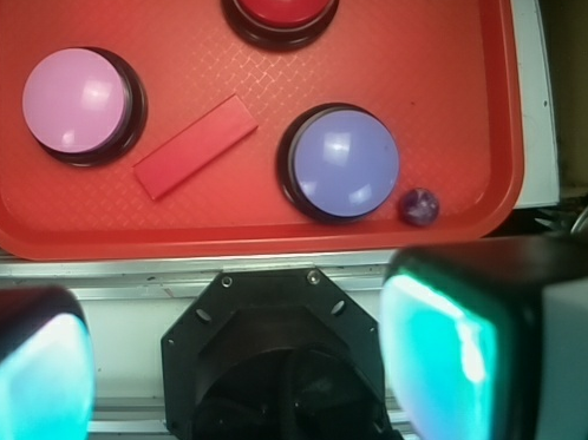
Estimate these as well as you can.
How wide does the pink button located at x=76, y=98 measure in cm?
approx. 7.0 centimeters

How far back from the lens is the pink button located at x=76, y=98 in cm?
approx. 25.4 centimeters

